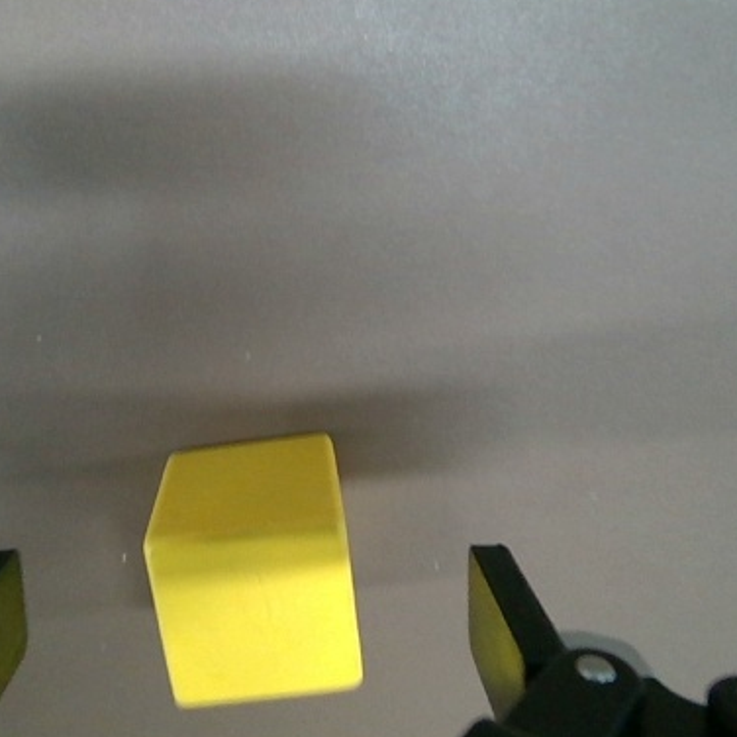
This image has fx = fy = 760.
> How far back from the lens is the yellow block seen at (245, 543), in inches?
7.2 inches.
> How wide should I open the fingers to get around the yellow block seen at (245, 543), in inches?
1.9 inches.
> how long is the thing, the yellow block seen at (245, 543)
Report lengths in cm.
6.7 centimeters.
